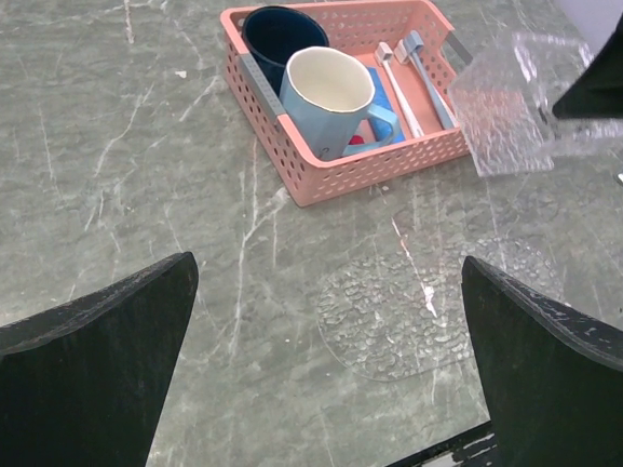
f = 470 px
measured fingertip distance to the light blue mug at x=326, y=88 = 33.0 cm
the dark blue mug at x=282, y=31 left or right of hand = Left
